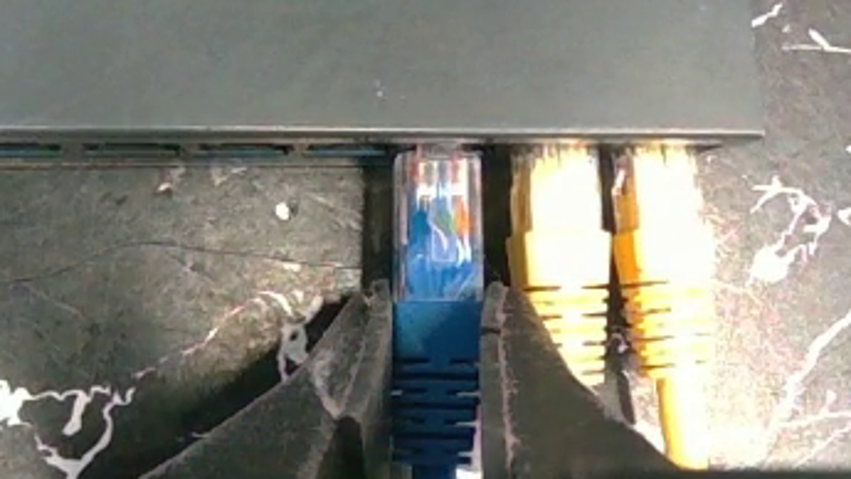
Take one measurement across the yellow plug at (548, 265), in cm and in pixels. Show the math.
Real span ~ 1.4 cm
Opposite edges: (511, 265), (610, 265)
Apparent span = 610 - 511 = 99 px
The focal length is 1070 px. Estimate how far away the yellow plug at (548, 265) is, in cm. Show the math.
Depth = focal length * real span / apparent span = 1070 * 1.4 / 99 = 15.1 cm
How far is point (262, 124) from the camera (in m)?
0.133
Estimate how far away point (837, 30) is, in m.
0.195
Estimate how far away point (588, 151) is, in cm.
15.4
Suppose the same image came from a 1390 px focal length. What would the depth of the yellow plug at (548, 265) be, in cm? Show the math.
Depth = focal length * real span / apparent span = 1390 * 1.4 / 99 = 19.7 cm
